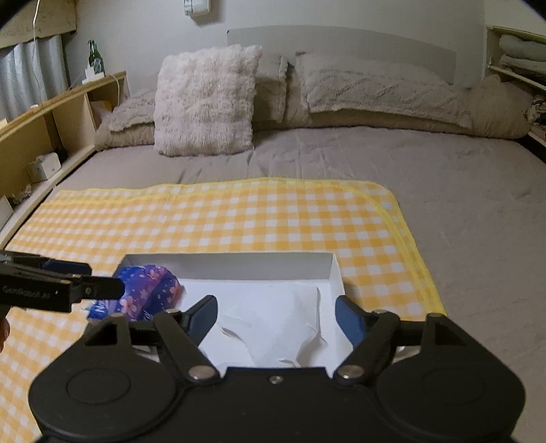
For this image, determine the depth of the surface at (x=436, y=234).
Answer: Approx. 0.402m.
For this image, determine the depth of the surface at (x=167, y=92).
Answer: Approx. 0.658m.
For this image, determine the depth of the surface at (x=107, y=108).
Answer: Approx. 0.947m.
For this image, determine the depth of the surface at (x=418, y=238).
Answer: Approx. 0.400m.
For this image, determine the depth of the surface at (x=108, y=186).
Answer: Approx. 0.614m.
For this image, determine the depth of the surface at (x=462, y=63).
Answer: Approx. 0.839m.
